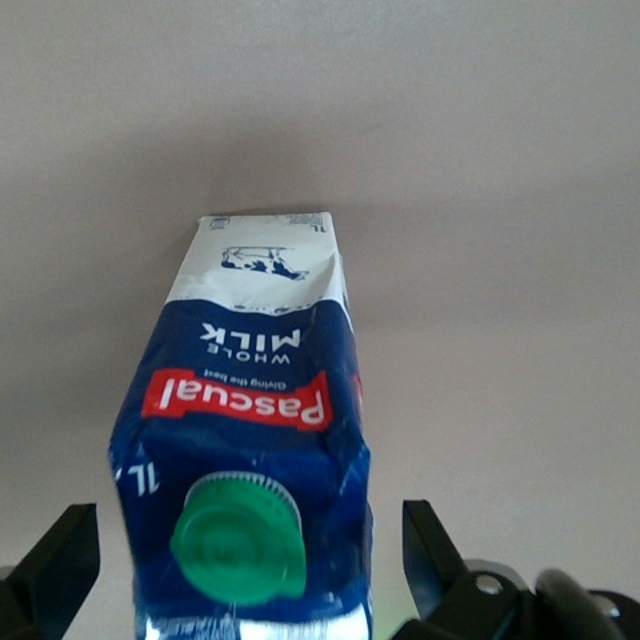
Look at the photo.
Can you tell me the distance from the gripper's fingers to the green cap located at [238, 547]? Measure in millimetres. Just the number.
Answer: 35
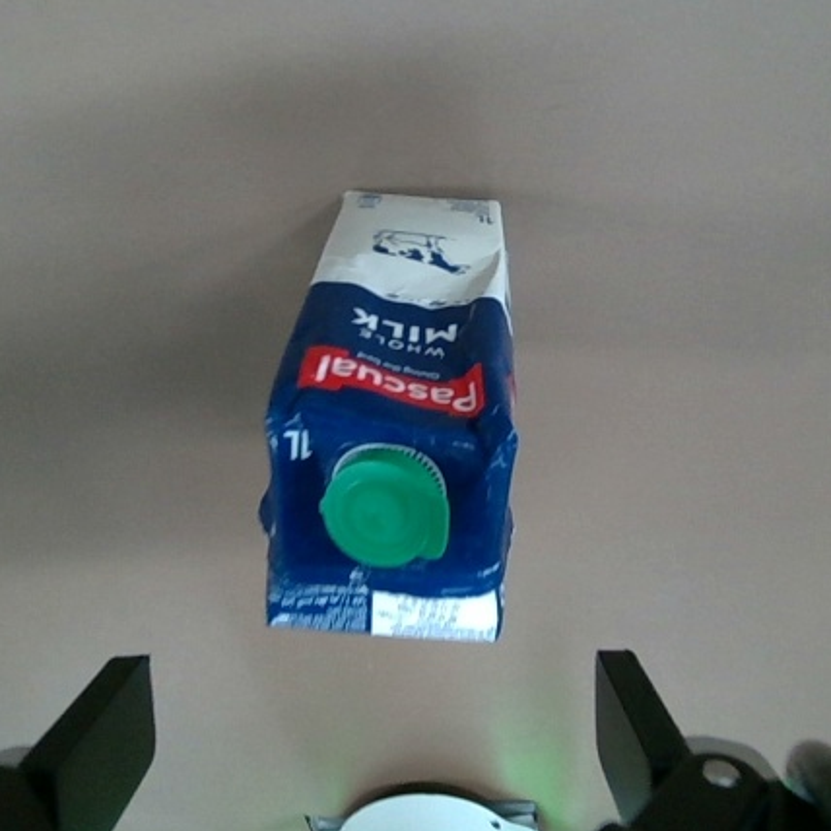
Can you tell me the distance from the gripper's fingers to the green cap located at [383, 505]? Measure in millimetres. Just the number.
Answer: 47
